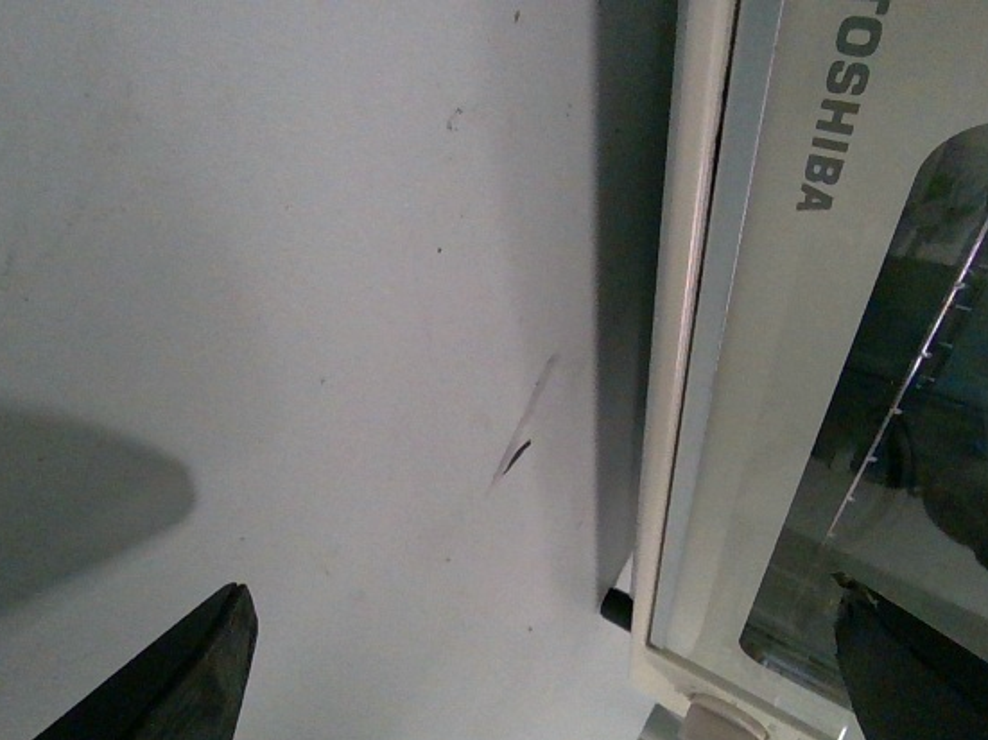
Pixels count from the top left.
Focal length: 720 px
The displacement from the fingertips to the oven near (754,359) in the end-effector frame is 0.058m right, 0.003m up and 0.076m forward.
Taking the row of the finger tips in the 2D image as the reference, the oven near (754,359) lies above it.
